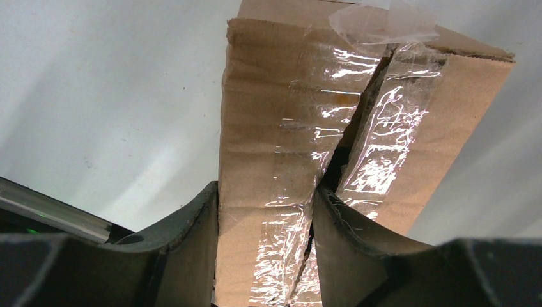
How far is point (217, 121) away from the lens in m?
0.243

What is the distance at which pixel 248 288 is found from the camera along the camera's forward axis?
0.160 metres

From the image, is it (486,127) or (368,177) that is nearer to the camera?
(368,177)

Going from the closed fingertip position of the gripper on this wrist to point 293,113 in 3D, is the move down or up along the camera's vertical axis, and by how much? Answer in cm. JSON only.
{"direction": "up", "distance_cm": 3.4}

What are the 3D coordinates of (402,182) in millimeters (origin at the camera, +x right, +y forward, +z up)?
(63, 132, -14)

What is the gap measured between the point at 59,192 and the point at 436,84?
28.8 cm

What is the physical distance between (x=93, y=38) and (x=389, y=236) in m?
0.217

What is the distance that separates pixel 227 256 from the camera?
143 mm

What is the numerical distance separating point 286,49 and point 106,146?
197 mm

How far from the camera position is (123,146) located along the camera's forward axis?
231 millimetres

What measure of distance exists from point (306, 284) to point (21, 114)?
0.765ft

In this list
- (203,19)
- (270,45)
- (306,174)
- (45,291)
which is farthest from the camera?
(203,19)

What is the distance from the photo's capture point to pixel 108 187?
0.247 m

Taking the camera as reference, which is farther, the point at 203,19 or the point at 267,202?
the point at 203,19

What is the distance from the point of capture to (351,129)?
4.59 inches

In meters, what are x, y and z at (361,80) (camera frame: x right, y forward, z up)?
(0.034, 0.104, 0.028)

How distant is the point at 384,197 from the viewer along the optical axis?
135 mm

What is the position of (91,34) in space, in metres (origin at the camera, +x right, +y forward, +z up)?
(-0.124, 0.186, 0.081)

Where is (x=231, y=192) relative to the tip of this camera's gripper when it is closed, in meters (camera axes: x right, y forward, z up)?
(-0.016, -0.026, 0.001)

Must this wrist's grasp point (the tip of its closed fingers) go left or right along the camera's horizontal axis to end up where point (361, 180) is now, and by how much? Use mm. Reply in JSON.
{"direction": "right", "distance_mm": 43}

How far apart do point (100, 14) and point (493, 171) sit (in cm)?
49.9

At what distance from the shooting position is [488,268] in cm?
3.2

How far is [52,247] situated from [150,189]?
0.243m

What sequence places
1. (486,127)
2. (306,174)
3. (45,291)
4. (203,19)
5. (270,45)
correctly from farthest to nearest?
(486,127) → (203,19) → (306,174) → (270,45) → (45,291)

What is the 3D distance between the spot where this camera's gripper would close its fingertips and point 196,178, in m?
0.138

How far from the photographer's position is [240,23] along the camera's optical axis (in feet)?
0.295
